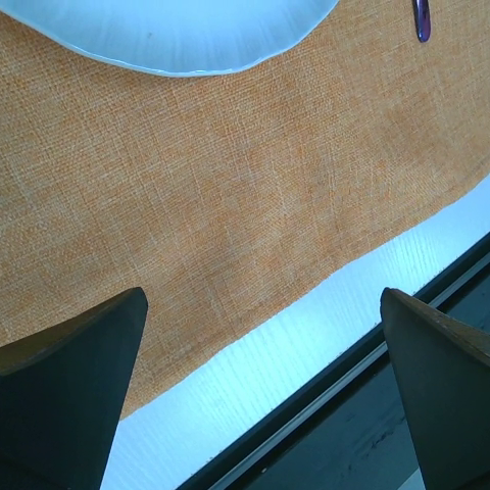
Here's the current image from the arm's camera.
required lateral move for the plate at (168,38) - Left.
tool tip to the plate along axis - 3.2 inches.
